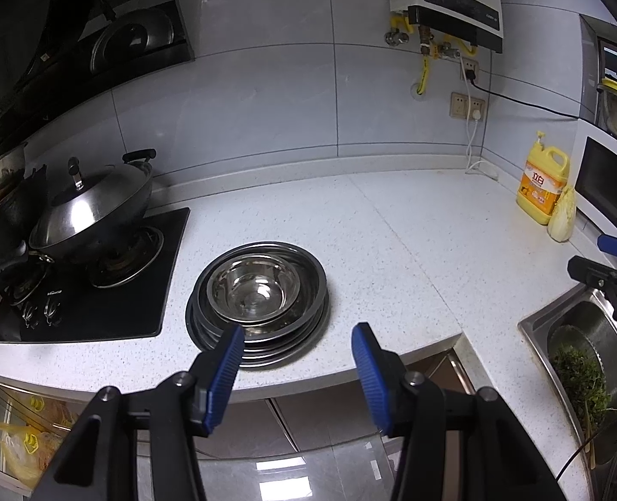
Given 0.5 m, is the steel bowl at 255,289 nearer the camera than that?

yep

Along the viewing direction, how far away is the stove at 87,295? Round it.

41 cm

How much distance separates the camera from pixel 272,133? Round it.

68 cm

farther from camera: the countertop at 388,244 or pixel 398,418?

the countertop at 388,244

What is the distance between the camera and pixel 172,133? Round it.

60 cm

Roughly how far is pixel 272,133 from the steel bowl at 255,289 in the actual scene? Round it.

47 cm

